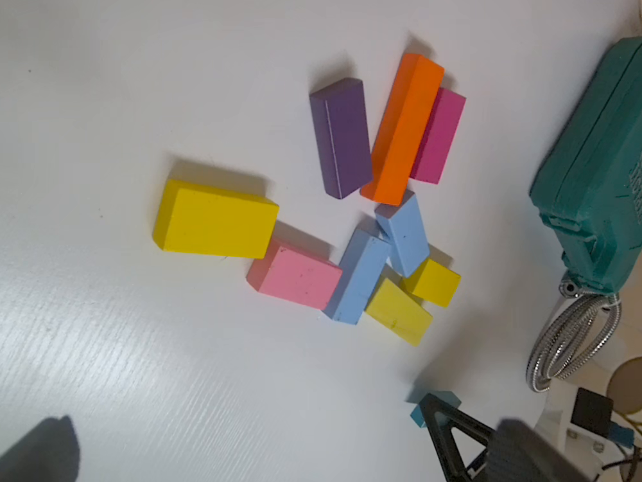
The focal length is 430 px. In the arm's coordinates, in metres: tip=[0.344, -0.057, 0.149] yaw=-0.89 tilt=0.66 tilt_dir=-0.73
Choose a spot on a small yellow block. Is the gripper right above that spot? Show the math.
Small yellow block: at (210, 222)
Where the gripper would land: (103, 228)
Offset right in the picture ≈ 0.044 m
Offset up in the picture ≈ -0.004 m
Picture right, in the arm's axes = (cos(yaw), sin(yaw)) = (cos(-0.89), sin(-0.89)) = (0.629, -0.777)
Picture up, in the arm's axes = (-sin(yaw), cos(yaw)) = (0.777, 0.629)
Move = offset right × picture right + offset up × picture up = 0.044 × (0.629, -0.777) + (-0.004) × (0.777, 0.629) = (0.025, -0.037) m
Goal = tip + move = (0.344, -0.057) + (0.025, -0.037) = (0.369, -0.094) m
Length of the move = √(0.025² + (-0.037)²) = 0.045 m
Lined up (within 0.02 m)? 0.045 ≥ 0.02, so no
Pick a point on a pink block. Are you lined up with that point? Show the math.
Pink block: at (449, 104)
Where the gripper would land: (103, 228)
Offset right in the picture ≈ 0.222 m
Offset up in the picture ≈ 0.031 m
Picture right, in the arm's axes = (cos(yaw), sin(yaw)) = (cos(-0.89), sin(-0.89)) = (0.629, -0.777)
Picture up, in the arm's axes = (-sin(yaw), cos(yaw)) = (0.777, 0.629)
Move = offset right × picture right + offset up × picture up = 0.222 × (0.629, -0.777) + 0.031 × (0.777, 0.629) = (0.164, -0.153) m
Goal = tip + move = (0.344, -0.057) + (0.164, -0.153) = (0.508, -0.210) m
Length of the move = √(0.164² + (-0.153)²) = 0.224 m
Lined up (within 0.02 m)? 0.224 ≥ 0.02, so no
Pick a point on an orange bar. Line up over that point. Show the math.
Orange bar: at (415, 88)
Where the gripper would land: (103, 228)
Offset right in the picture ≈ 0.187 m
Offset up in the picture ≈ 0.044 m
Picture right, in the arm's axes = (cos(yaw), sin(yaw)) = (cos(-0.89), sin(-0.89)) = (0.629, -0.777)
Picture up, in the arm's axes = (-sin(yaw), cos(yaw)) = (0.777, 0.629)
Move = offset right × picture right + offset up × picture up = 0.187 × (0.629, -0.777) + 0.044 × (0.777, 0.629) = (0.152, -0.118) m
Goal = tip + move = (0.344, -0.057) + (0.152, -0.118) = (0.496, -0.175) m
Length of the move = √(0.152² + (-0.118)²) = 0.192 m
Lined up before the move (within 0.02 m)? 0.192 ≥ 0.02, so no
